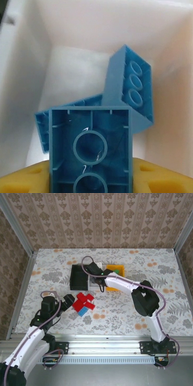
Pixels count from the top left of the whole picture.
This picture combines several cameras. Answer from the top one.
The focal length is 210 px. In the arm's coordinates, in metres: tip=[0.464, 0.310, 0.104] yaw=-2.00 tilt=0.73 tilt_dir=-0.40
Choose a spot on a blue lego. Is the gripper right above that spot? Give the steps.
Blue lego: at (90, 154)
Spot straight below the gripper: (89, 169)
Error right in the image ≈ 0.002 m
Error up in the image ≈ 0.006 m
Image right, in the arm's axes = (cos(yaw), sin(yaw)) = (cos(-2.00), sin(-2.00)) = (-0.416, -0.909)
Image up, in the arm's axes = (-sin(yaw), cos(yaw)) = (0.909, -0.416)
Move = error right · image right + error up · image up = 0.002 · (-0.416, -0.909) + 0.006 · (0.909, -0.416) = (0.005, -0.004) m
Goal = tip + move = (0.464, 0.310) + (0.005, -0.004) = (0.469, 0.306) m
Distance to move = √(0.005² + (-0.004)²) = 0.006 m
Lined up (within 0.02 m)? 0.006 < 0.02, so yes
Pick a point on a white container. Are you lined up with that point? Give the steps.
White container: at (75, 18)
Spot straight below the gripper: (89, 169)
Error right in the image ≈ -0.008 m
Error up in the image ≈ 0.099 m
Image right, in the arm's axes = (cos(yaw), sin(yaw)) = (cos(-2.00), sin(-2.00)) = (-0.416, -0.909)
Image up, in the arm's axes = (-sin(yaw), cos(yaw)) = (0.909, -0.416)
Move = error right · image right + error up · image up = -0.008 · (-0.416, -0.909) + 0.099 · (0.909, -0.416) = (0.093, -0.034) m
Goal = tip + move = (0.464, 0.310) + (0.093, -0.034) = (0.557, 0.276) m
Distance to move = √(0.093² + (-0.034)²) = 0.099 m
Lined up (within 0.02 m)? 0.099 ≥ 0.02, so no
